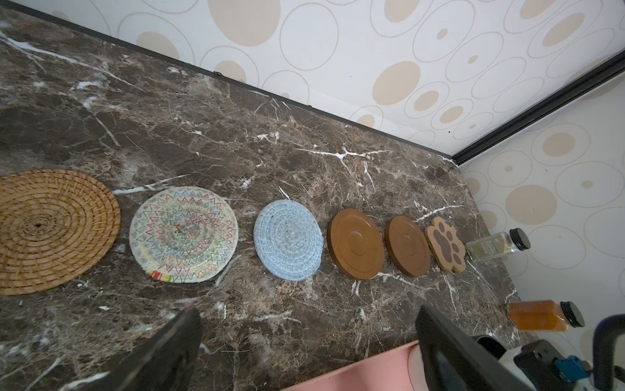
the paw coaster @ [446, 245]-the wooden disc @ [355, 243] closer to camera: wooden disc
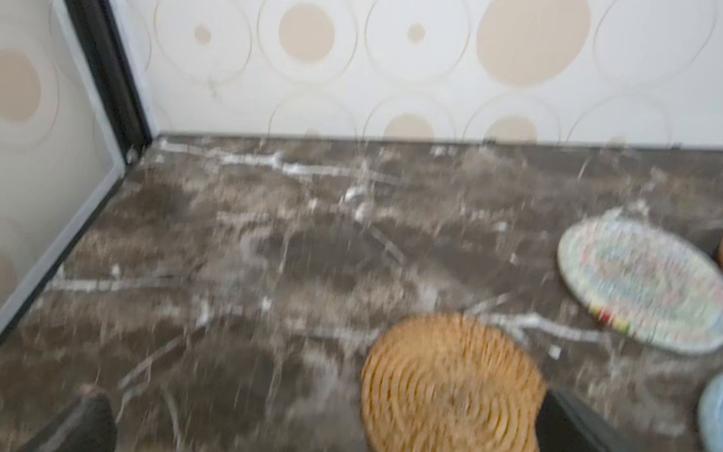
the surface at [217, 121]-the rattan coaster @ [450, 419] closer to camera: rattan coaster @ [450, 419]
